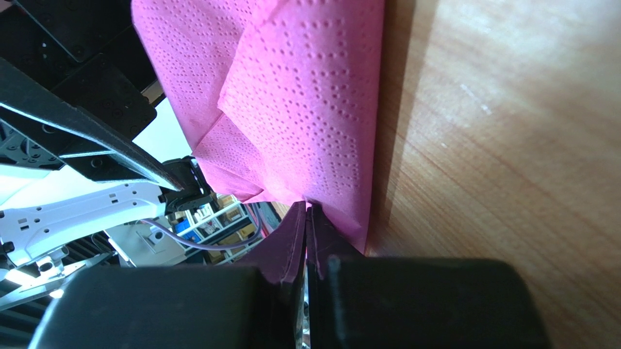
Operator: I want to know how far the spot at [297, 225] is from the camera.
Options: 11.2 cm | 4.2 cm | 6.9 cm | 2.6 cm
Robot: 11.2 cm
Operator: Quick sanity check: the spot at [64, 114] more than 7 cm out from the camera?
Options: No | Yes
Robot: Yes
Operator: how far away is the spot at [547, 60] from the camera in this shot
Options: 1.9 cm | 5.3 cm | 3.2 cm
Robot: 3.2 cm
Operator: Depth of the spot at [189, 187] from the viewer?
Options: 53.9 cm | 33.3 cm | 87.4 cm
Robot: 53.9 cm
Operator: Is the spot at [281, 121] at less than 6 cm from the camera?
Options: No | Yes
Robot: No
